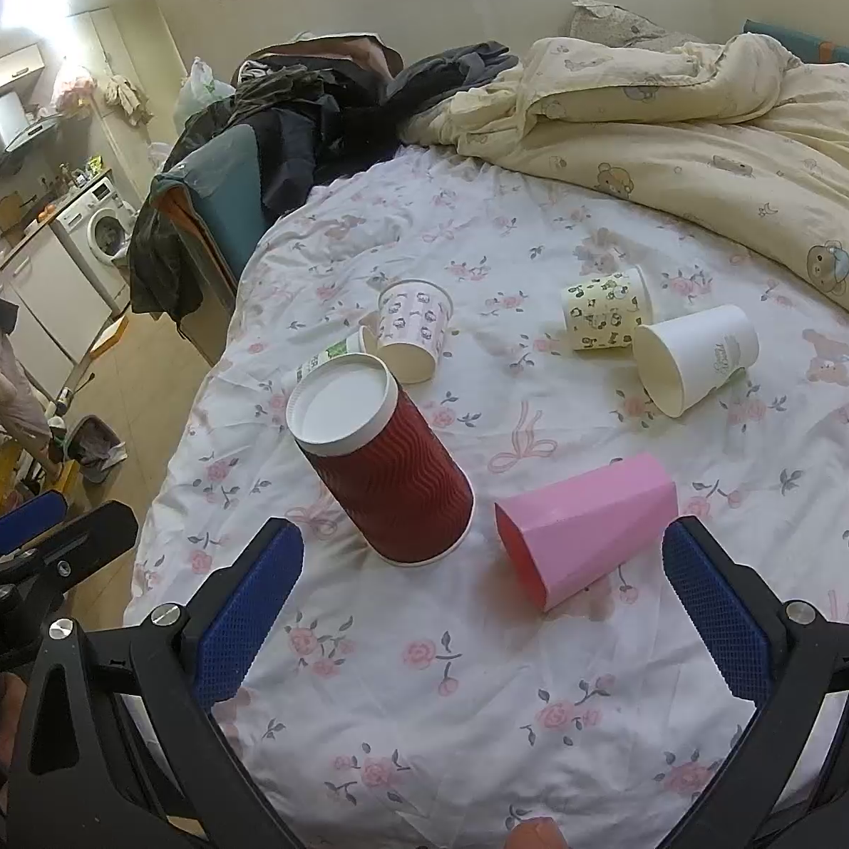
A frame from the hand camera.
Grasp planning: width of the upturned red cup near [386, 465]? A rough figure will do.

It's about 6 centimeters across.

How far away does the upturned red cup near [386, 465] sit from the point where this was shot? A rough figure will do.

Roughly 21 centimeters.

